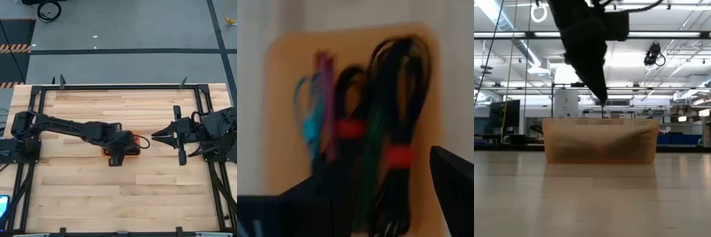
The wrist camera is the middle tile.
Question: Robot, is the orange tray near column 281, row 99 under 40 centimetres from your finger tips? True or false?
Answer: true

